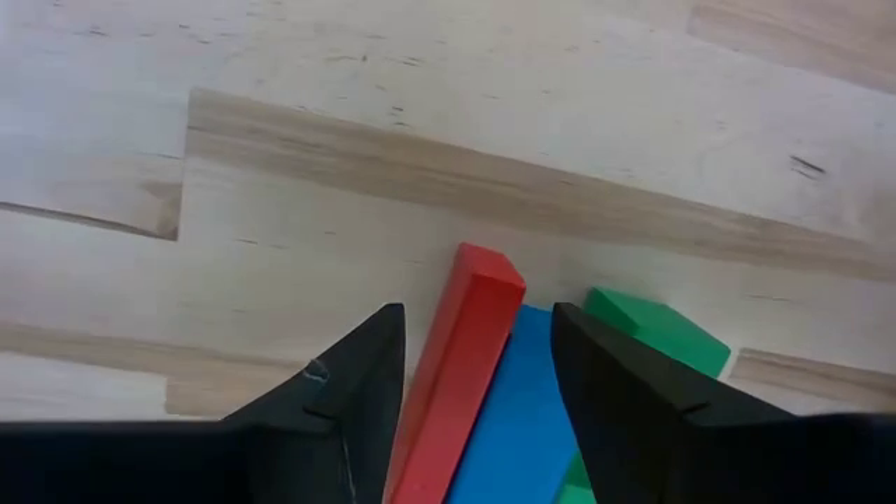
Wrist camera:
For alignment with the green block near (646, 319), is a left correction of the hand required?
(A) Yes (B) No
B
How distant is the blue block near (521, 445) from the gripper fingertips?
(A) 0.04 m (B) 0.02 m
A
